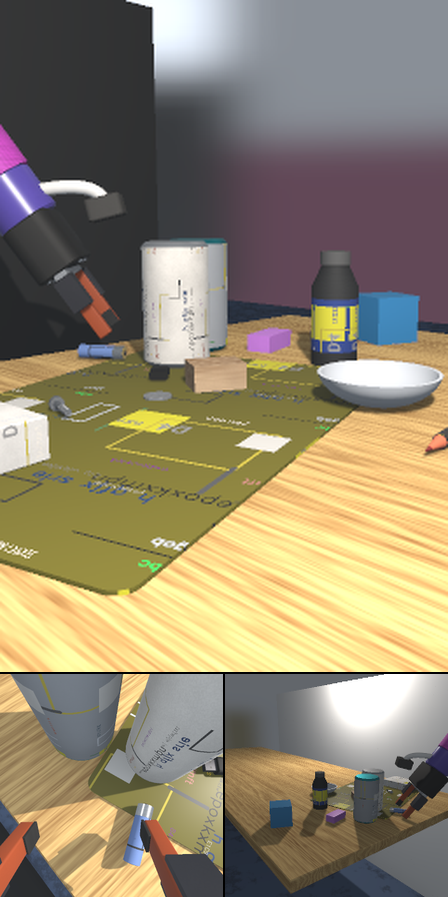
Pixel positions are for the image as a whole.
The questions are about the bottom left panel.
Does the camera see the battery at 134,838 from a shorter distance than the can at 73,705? No.
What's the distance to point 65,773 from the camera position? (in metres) Depth: 0.15 m.
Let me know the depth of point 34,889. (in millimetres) Maybe 606 mm.
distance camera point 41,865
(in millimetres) 721 mm from the camera.
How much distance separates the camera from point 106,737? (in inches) 5 in.
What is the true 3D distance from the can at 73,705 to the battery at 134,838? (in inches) About 4 in apart.
